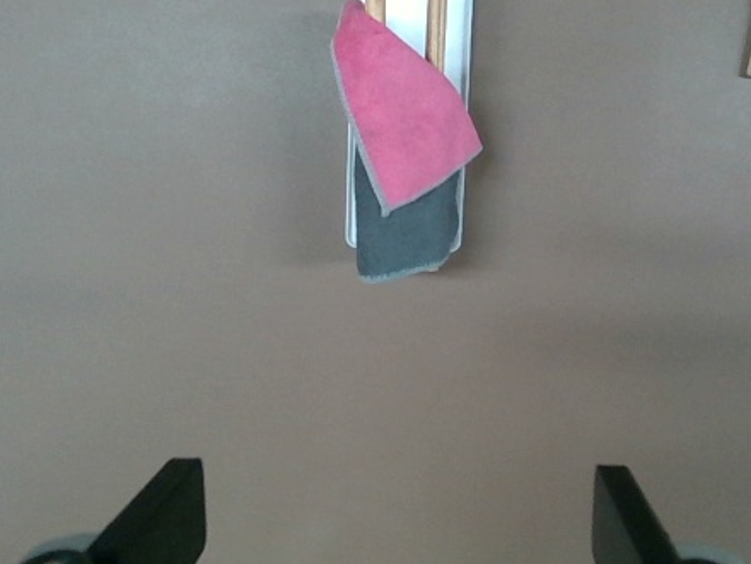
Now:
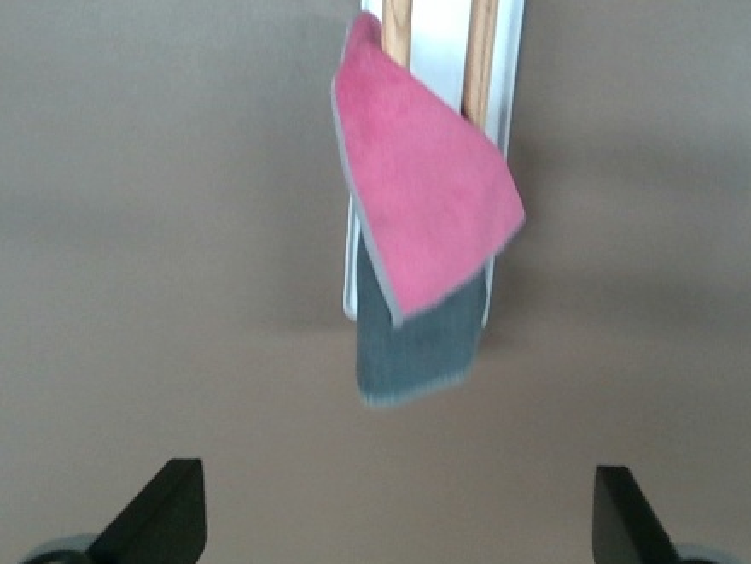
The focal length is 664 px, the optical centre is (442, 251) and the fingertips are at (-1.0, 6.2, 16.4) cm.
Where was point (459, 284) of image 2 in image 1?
[431, 186]
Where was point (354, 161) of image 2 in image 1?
[348, 92]
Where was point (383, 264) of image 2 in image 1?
[373, 166]
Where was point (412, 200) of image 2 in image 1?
[392, 119]
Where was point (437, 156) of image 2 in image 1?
[409, 87]
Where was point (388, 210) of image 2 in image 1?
[374, 126]
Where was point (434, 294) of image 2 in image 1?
[412, 191]
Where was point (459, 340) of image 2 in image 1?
[434, 232]
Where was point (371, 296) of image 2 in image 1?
[365, 194]
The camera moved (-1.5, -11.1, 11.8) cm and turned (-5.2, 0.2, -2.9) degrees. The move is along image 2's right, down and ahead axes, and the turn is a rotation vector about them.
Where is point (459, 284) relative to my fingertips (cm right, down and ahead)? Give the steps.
Match in image 1: (431, 186)
Lens distortion: small
Corrected for the turn = (431, 186) rotated by (5.2, -0.2, 2.9) degrees = (433, 124)
Parallax in y = 124 - 284 = -160 px
Pixels from centre = 124 - 251 = -127 px
Depth = (focal length * move down - pixels from centre * move ahead) / parallax = (664 * (-11.1) - (-127) * 11.8) / (-160) = (-7370.4 - (-1498.6)) / (-160) = -5871.8 / (-160) = 36.7 cm
Right of the camera = (x - centre x) * depth / focal length = (459 - 442) * 36.7 / 664 = 0.9 cm
Down from the camera = (y - centre y) * depth / focal length = (284 - 251) * 36.7 / 664 = 1.8 cm
Offset = (right, down, depth) - fingertips = (0.9, 1.8, 36.7) - (-1.0, 6.2, 16.4) = (1.9, -4.4, 20.3) cm
Would the fingertips close on that exact spot? no
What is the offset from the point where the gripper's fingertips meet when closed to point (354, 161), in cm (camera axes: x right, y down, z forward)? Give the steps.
Match in image 1: (348, 92)
Lens distortion: small
Corrected for the turn = (348, 92) rotated by (5.2, -0.2, 2.9) degrees = (353, 22)
Parallax in y = 22 - 161 = -139 px
Pixels from centre = 22 - 251 = -229 px
Depth = (focal length * move down - pixels from centre * move ahead) / parallax = (664 * (-11.1) - (-229) * 11.8) / (-139) = (-7370.4 - (-2702.2)) / (-139) = -4668.2 / (-139) = 33.6 cm
Right of the camera = (x - centre x) * depth / focal length = (354 - 442) * 33.6 / 664 = -4.5 cm
Down from the camera = (y - centre y) * depth / focal length = (161 - 251) * 33.6 / 664 = -4.6 cm
Offset = (right, down, depth) - fingertips = (-4.5, -4.6, 33.6) - (-1.0, 6.2, 16.4) = (-3.5, -10.8, 17.2) cm
Would the fingertips close on that exact spot? no
